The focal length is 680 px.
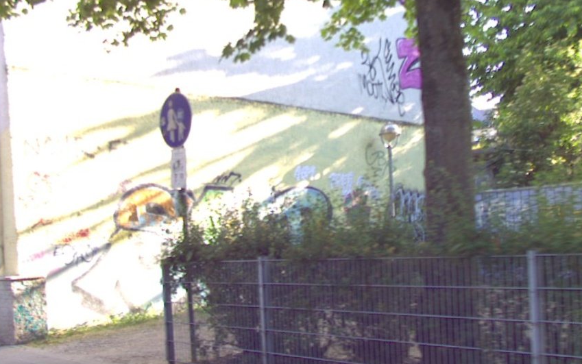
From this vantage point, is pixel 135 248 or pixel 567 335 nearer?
pixel 567 335

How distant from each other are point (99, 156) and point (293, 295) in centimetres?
615

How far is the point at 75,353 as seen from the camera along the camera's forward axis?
349 inches

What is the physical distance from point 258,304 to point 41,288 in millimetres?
5134

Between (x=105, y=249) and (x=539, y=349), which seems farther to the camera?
(x=105, y=249)

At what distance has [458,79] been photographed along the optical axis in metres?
5.53

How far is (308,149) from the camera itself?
47.0 ft

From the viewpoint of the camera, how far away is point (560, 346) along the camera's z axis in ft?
13.9

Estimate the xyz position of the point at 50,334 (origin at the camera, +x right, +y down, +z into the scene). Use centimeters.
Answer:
(-354, 218, 985)

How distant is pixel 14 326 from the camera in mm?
9489

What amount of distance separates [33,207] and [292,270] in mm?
5160

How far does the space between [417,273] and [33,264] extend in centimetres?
687

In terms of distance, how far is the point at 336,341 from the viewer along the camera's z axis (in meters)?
6.24

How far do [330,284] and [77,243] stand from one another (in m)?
6.10

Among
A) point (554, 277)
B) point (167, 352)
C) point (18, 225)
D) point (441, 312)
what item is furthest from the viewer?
point (18, 225)

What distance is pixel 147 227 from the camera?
11414mm

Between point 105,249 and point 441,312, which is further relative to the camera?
point 105,249

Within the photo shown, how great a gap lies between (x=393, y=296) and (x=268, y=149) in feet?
28.4

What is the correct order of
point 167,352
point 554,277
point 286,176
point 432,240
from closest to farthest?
1. point 554,277
2. point 432,240
3. point 167,352
4. point 286,176

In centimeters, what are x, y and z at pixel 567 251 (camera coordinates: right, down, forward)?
(171, 42, 423)

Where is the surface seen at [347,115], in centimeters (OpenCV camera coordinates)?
(126, -140, 1530)

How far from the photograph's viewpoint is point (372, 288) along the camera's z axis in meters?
5.26

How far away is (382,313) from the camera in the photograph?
5.16m
